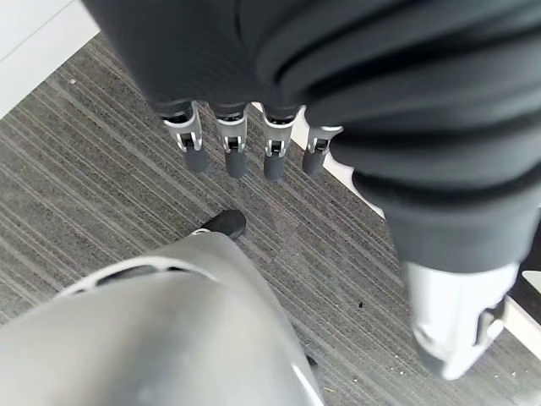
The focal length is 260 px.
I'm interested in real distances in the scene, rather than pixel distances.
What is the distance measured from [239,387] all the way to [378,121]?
0.347ft

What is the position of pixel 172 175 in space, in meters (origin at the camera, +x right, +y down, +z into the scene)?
(-0.226, -0.093, 0.572)

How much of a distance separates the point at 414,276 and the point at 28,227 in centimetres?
69.7

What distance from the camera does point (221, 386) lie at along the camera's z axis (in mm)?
97

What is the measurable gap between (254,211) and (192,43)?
53.7 cm

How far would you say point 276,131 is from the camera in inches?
5.33

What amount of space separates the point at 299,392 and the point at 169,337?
0.087 m

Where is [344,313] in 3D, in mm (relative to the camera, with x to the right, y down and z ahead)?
(163, 226, 632)

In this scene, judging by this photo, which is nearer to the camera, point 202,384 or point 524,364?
point 202,384

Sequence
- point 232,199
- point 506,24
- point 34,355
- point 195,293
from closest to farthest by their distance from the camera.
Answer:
1. point 506,24
2. point 34,355
3. point 195,293
4. point 232,199

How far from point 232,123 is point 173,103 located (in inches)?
1.87

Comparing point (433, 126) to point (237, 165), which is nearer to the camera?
point (433, 126)

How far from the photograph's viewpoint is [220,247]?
20.0cm

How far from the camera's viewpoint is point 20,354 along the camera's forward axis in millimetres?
86

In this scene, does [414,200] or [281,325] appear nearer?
[414,200]

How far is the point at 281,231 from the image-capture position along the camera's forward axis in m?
0.612

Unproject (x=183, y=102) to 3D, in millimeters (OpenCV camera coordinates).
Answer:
(-36, -46, 104)

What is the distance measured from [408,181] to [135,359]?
100 millimetres

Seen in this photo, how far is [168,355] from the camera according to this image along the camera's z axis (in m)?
0.092

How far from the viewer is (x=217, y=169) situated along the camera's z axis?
0.590 meters

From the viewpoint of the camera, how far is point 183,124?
0.423 ft

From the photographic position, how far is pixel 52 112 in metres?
0.532

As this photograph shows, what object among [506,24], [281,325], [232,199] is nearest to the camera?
[506,24]
